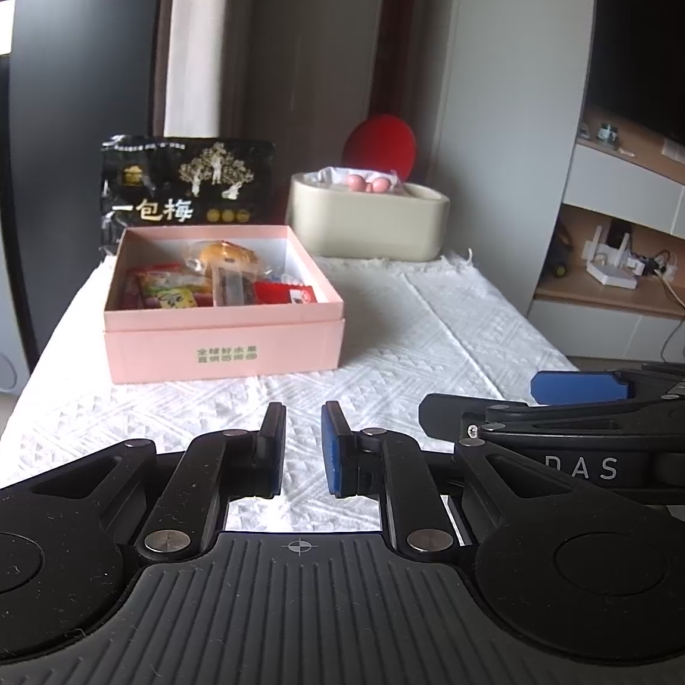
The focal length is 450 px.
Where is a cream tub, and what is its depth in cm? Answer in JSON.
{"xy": [369, 221], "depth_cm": 61.6}
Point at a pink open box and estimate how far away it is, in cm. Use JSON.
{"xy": [226, 349], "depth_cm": 35.5}
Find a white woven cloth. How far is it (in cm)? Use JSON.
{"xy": [416, 352], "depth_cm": 43.6}
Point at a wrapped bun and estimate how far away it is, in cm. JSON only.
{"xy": [226, 258], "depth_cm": 43.6}
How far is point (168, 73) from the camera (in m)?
0.607
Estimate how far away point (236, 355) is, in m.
0.360
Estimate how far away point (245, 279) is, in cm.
42.2
